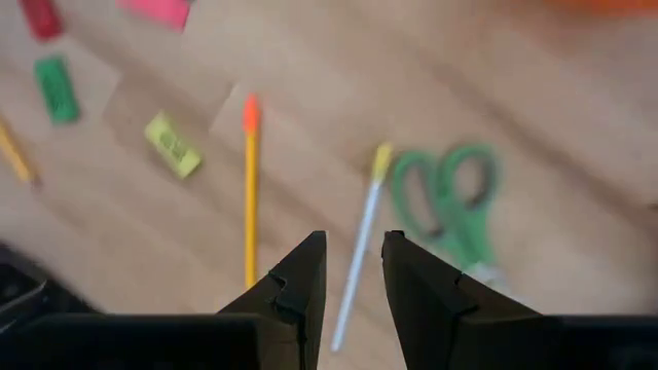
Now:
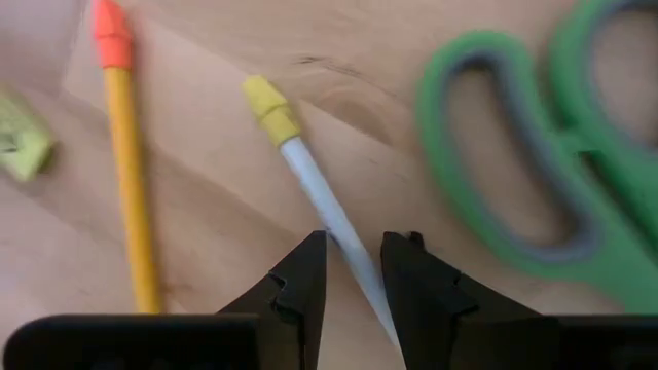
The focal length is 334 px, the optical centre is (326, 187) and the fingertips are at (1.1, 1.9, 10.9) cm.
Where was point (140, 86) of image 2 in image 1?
[260, 141]
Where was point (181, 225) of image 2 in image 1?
[270, 211]
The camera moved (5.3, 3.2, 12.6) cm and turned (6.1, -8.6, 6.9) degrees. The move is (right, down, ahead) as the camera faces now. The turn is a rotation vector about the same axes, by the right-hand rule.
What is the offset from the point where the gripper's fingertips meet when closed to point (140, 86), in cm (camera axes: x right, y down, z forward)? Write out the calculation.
Match in image 1: (260, 141)
Lens distortion: small
With the camera's turn undone = (260, 141) rotated by (-6.1, 8.6, -6.9) degrees = (308, 182)
Parallax in x = 308 - 140 = 168 px
Pixels from centre = 308 - 326 = -18 px
Depth = (focal length × move right - pixels from centre × move ahead) / parallax = (334 × 5.3 - (-18) × 12.6) / 168 = (1770.2 - (-226.8)) / 168 = 1997 / 168 = 11.9 cm
Right of the camera = (x - centre x) × depth / focal length = (140 - 326) × 11.9 / 334 = -6.6 cm
Down from the camera = (y - centre y) × depth / focal length = (86 - 187) × 11.9 / 334 = -3.6 cm
Offset = (right, down, depth) - fingertips = (-6.6, -3.6, 11.9) - (1.1, 1.9, 10.9) = (-7.7, -5.5, 1.0) cm
If I closed now, would that point be between the fingertips? no
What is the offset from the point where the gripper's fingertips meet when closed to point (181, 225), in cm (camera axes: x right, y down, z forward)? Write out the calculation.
Match in image 1: (270, 211)
Lens distortion: small
With the camera's turn undone = (270, 211) rotated by (-6.1, 8.6, -6.9) degrees = (326, 250)
Parallax in x = 326 - 181 = 145 px
Pixels from centre = 326 - 326 = 0 px
Depth = (focal length × move right - pixels from centre × move ahead) / parallax = (334 × 5.3 - 0 × 12.6) / 145 = (1770.2 - 0) / 145 = 1770.2 / 145 = 12.2 cm
Right of the camera = (x - centre x) × depth / focal length = (181 - 326) × 12.2 / 334 = -5.3 cm
Down from the camera = (y - centre y) × depth / focal length = (225 - 187) × 12.2 / 334 = 1.4 cm
Offset = (right, down, depth) - fingertips = (-5.3, 1.4, 12.2) - (1.1, 1.9, 10.9) = (-6.4, -0.5, 1.3) cm
If I closed now, would that point be between the fingertips? no
